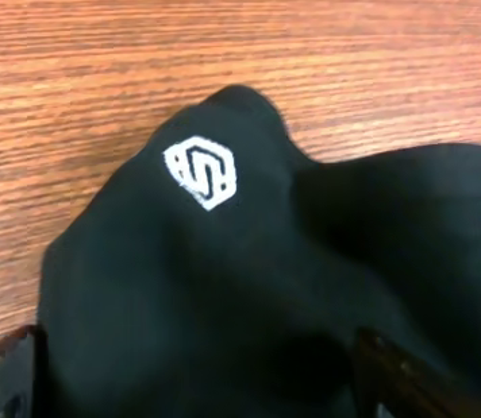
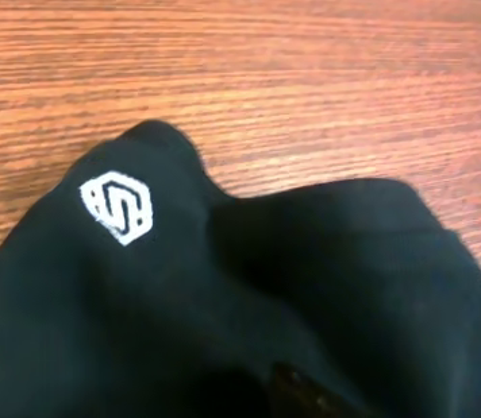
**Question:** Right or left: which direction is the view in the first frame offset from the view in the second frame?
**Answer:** Left.

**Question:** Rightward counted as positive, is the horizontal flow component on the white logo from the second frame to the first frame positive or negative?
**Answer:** Positive.

